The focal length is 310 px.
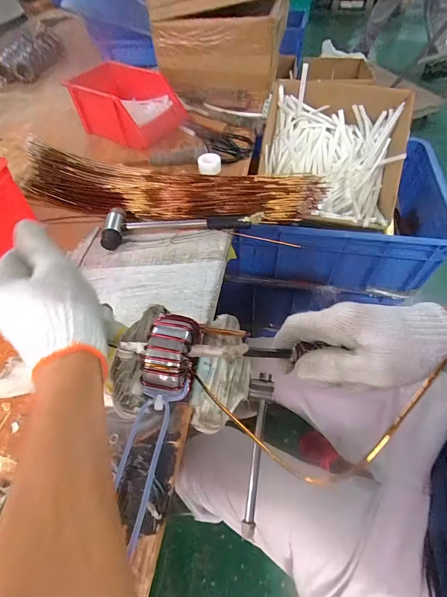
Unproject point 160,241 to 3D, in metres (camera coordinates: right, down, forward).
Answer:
(-0.112, -0.101, 0.546)

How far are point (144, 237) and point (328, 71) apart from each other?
183.1cm

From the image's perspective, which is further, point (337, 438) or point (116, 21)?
point (116, 21)

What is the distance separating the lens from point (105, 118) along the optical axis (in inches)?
28.56

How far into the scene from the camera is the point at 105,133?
761 millimetres

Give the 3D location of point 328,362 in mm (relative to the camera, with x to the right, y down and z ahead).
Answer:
(84, 51, 247)

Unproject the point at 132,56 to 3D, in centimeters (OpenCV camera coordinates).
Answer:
(-29.4, -78.4, 99.3)

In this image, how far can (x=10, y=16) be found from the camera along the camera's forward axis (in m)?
1.326

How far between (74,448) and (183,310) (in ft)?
0.966

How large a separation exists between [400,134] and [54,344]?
936 mm

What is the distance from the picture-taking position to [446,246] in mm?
644

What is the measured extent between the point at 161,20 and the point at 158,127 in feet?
0.887

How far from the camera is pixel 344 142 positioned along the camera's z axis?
80.9cm

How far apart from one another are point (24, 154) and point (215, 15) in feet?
1.830

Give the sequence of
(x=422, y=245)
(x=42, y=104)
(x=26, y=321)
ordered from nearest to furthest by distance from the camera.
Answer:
1. (x=26, y=321)
2. (x=422, y=245)
3. (x=42, y=104)

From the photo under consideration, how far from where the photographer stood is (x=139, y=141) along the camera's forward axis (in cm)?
69.2

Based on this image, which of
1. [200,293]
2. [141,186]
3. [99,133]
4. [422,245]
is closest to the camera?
[200,293]

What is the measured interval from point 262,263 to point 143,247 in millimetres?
339

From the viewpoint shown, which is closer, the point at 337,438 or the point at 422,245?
the point at 337,438

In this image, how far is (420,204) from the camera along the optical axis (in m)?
0.859

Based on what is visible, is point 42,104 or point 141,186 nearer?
point 141,186

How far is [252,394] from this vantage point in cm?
31.7

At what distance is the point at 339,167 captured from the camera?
2.732ft
